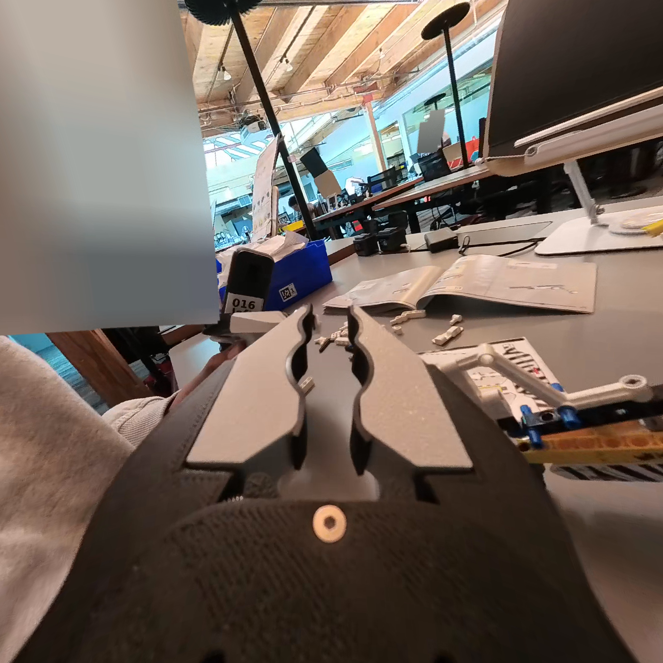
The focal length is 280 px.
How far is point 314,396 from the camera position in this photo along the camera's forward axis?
300 millimetres

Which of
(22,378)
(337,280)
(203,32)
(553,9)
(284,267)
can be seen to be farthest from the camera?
(203,32)

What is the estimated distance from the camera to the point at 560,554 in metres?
0.049

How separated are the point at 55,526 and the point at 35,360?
0.117 m

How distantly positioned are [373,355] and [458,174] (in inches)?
97.42

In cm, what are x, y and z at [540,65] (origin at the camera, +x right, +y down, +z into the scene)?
(25.4, -32.3, 33.8)

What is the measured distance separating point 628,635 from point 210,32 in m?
5.441

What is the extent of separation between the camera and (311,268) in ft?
2.151

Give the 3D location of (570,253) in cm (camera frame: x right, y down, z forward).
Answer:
(32.7, -10.7, 38.0)

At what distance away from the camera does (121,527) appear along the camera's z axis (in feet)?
0.173

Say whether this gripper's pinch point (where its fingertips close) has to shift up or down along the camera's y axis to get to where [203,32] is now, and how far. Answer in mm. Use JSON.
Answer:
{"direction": "up", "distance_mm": 3652}

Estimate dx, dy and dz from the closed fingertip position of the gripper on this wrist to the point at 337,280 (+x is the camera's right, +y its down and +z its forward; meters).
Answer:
(0.014, -0.114, 0.549)

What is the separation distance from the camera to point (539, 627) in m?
0.039

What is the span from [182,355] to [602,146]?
2.374ft

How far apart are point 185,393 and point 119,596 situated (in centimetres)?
25.0

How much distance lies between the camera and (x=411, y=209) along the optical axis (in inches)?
87.68

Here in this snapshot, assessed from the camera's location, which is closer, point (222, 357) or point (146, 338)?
point (222, 357)

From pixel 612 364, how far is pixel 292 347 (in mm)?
245

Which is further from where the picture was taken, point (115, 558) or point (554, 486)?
point (554, 486)

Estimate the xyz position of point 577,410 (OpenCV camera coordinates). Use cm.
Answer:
(10.5, 3.4, 11.9)

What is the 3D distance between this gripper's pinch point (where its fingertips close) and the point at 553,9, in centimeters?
47.8

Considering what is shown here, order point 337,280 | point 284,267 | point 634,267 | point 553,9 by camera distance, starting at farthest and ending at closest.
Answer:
1. point 337,280
2. point 284,267
3. point 553,9
4. point 634,267

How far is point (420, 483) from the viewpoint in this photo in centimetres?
6.2

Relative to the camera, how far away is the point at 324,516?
0.052m

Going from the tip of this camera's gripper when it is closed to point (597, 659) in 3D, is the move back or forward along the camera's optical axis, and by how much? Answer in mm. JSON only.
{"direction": "back", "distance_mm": 115}

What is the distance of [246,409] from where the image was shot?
0.250 ft

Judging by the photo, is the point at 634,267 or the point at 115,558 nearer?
the point at 115,558
